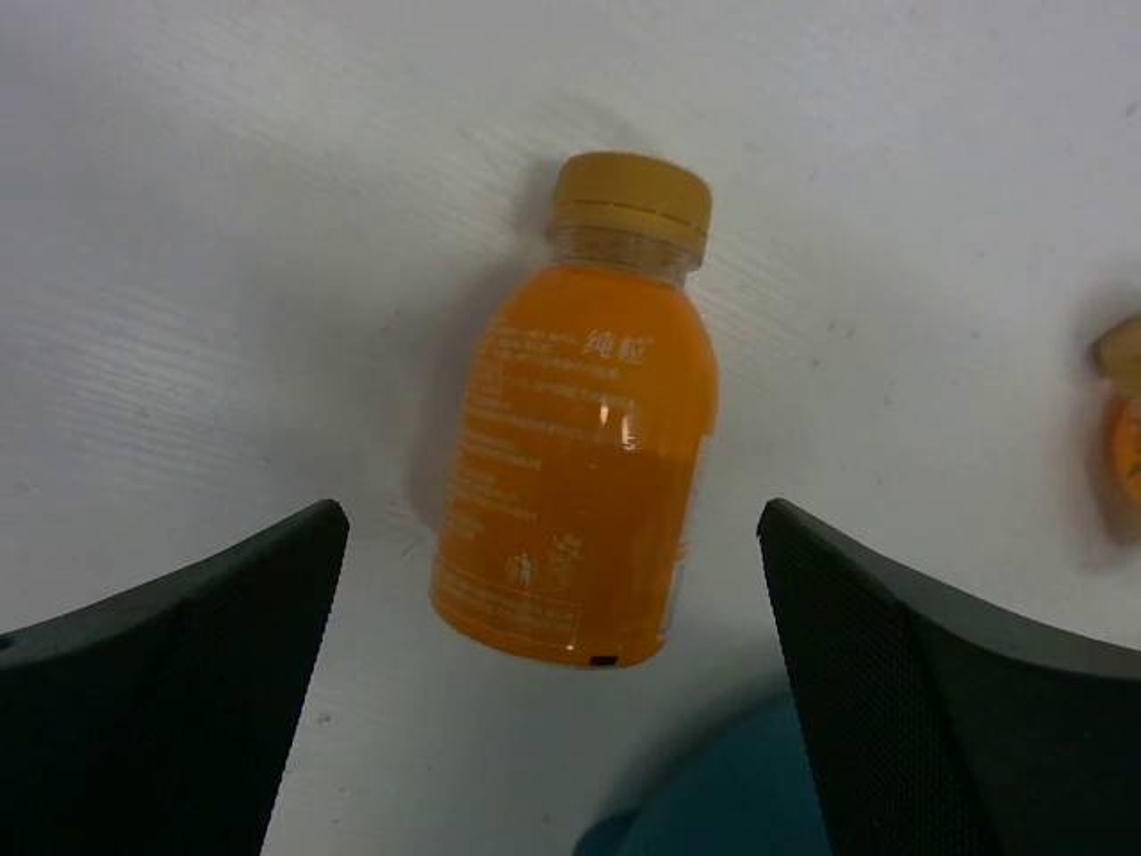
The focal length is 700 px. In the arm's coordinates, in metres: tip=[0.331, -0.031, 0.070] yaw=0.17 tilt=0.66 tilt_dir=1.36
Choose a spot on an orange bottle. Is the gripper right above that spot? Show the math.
Orange bottle: at (580, 448)
Where the gripper would land: (540, 543)
Gap right in the picture ≈ 0.010 m
Gap up in the picture ≈ 0.021 m
Picture right, in the arm's axes = (cos(yaw), sin(yaw)) = (cos(0.17), sin(0.17)) = (0.986, 0.169)
Picture up, in the arm's axes = (-sin(yaw), cos(yaw)) = (-0.169, 0.986)
Move = gap right * picture right + gap up * picture up = 0.010 * (0.986, 0.169) + 0.021 * (-0.169, 0.986) = (0.006, 0.022) m
Target = tip + move = (0.331, -0.031) + (0.006, 0.022) = (0.337, -0.009) m
Distance to move = sqrt(0.006^2 + 0.022^2) = 0.023 m
Lined up (within 0.02 m)? 0.023 >= 0.02, so no
